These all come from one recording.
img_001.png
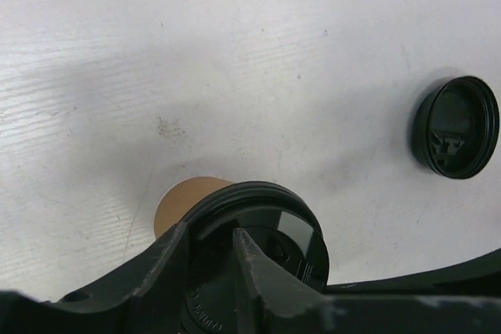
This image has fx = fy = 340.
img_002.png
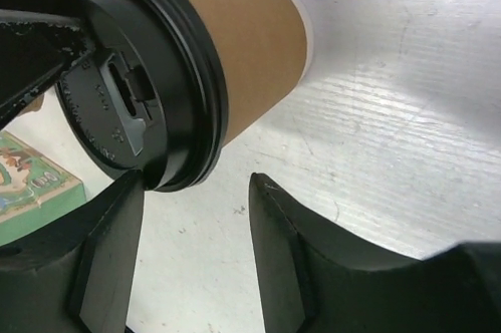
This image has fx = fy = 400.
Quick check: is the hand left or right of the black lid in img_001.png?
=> left
